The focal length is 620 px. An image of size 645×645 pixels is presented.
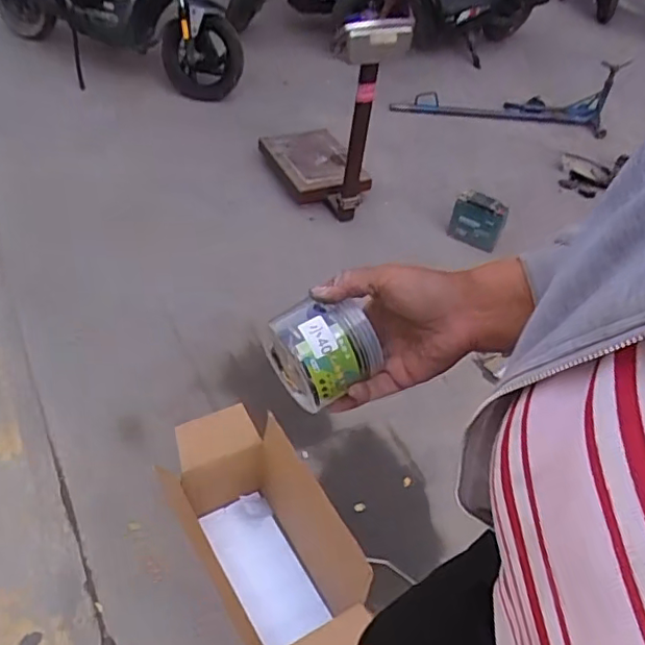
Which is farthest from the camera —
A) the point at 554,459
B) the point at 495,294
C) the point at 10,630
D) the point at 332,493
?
the point at 332,493

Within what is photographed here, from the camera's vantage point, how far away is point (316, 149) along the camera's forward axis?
285.2cm

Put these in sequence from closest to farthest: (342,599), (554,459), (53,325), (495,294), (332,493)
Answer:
(554,459) < (495,294) < (342,599) < (332,493) < (53,325)

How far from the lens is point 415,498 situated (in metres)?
1.508

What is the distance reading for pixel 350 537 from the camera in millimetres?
1425

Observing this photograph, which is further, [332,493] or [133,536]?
[332,493]

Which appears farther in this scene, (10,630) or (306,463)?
(306,463)

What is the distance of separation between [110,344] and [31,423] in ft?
0.968

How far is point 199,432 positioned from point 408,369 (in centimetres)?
87.5

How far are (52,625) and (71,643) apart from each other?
0.055 m

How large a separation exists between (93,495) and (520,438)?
1355mm

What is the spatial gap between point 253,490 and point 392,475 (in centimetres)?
35.6

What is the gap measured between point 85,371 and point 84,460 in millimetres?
281

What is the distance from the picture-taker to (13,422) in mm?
1518

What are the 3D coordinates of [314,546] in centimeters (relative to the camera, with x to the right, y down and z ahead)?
(-1.9, 51.8, 139.8)

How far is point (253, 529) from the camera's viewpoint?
1.352 metres

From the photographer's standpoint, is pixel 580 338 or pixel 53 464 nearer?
pixel 580 338

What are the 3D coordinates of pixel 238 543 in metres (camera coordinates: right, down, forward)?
(-0.183, 0.482, 1.321)

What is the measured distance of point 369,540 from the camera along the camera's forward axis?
4.668 feet

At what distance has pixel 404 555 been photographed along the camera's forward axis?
1.403 meters

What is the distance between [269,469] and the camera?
1.468 metres

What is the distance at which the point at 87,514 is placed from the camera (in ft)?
4.506

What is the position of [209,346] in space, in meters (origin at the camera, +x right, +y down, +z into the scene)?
(-0.330, 0.073, 1.809)
